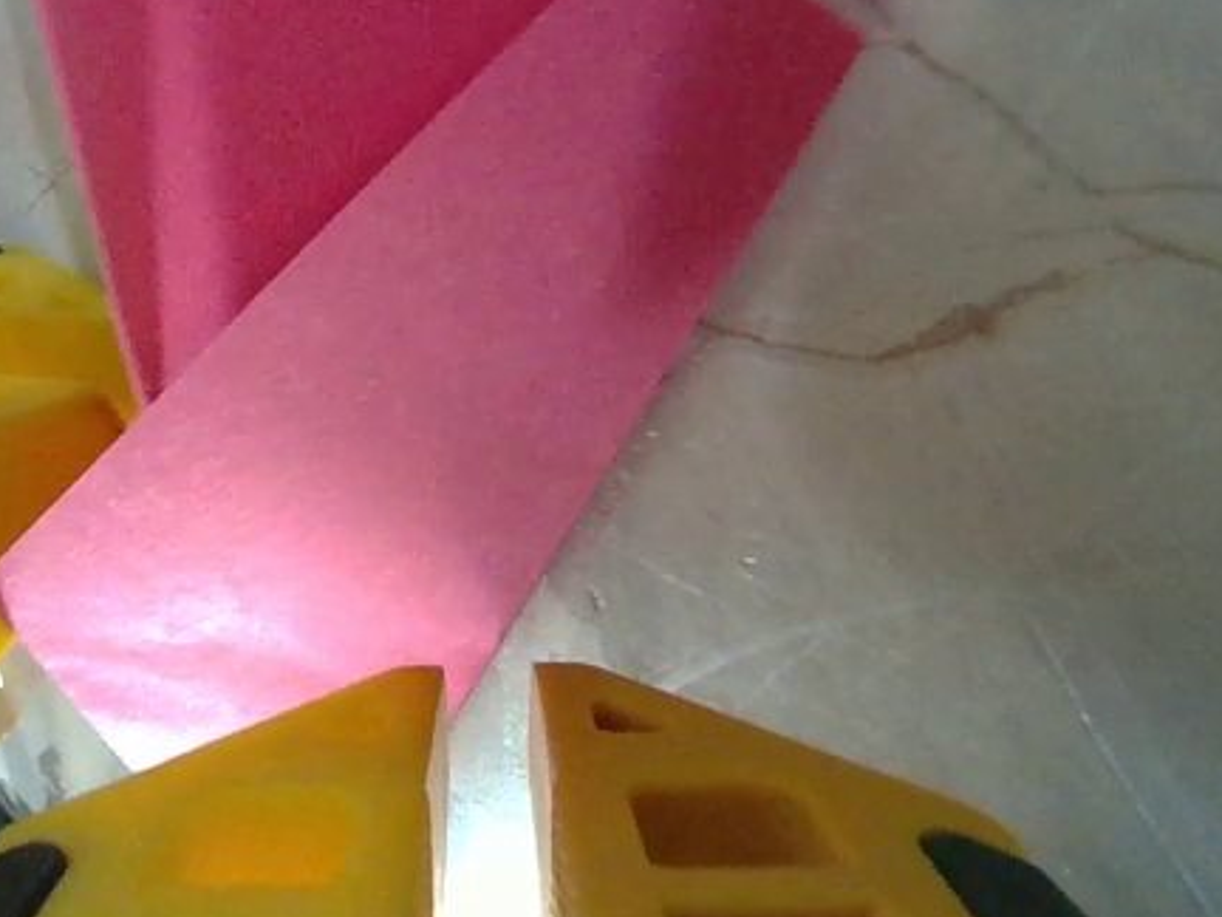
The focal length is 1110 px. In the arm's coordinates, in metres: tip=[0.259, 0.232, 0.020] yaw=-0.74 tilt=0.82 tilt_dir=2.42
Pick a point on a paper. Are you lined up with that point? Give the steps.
Paper: at (377, 437)
Going straight down, the gripper lands at: (578, 656)
Offset right in the image ≈ -0.011 m
Offset up in the image ≈ 0.024 m
Image right, in the arm's axes = (cos(yaw), sin(yaw)) = (cos(-0.74), sin(-0.74)) = (0.738, -0.674)
Image up, in the arm's axes = (-sin(yaw), cos(yaw)) = (0.674, 0.738)
Move = offset right × image right + offset up × image up = -0.011 × (0.738, -0.674) + 0.024 × (0.674, 0.738) = (0.008, 0.025) m
Target = tip + move = (0.259, 0.232) + (0.008, 0.025) = (0.267, 0.257) m
Length of the move = √(0.008² + 0.025²) = 0.026 m
Lined up (within 0.02 m)? 0.026 ≥ 0.02, so no
